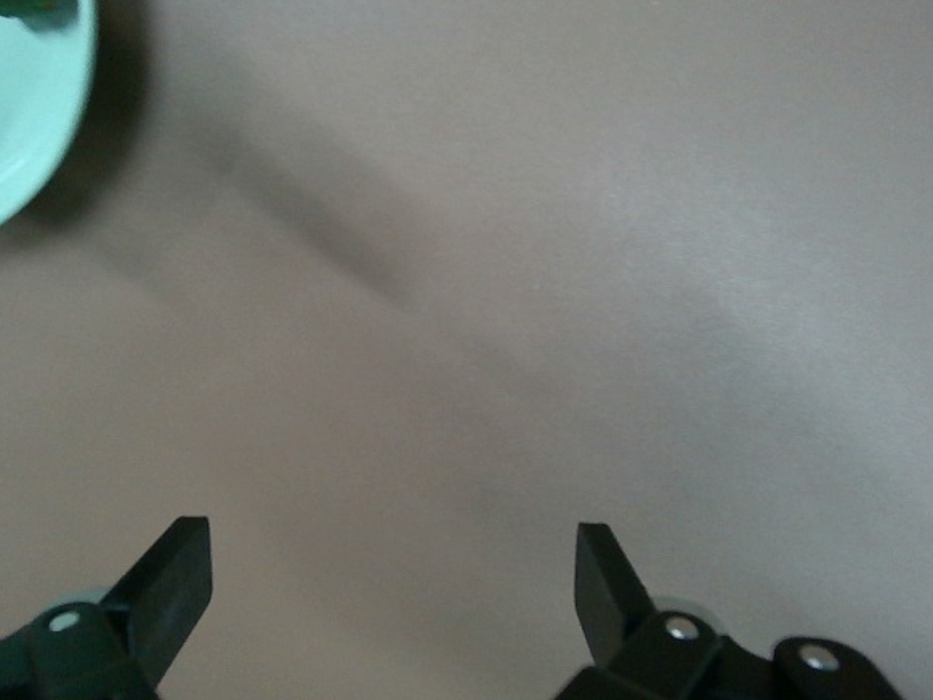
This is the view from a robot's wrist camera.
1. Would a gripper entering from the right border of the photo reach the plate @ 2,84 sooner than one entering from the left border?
No.
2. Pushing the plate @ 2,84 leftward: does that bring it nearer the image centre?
No.
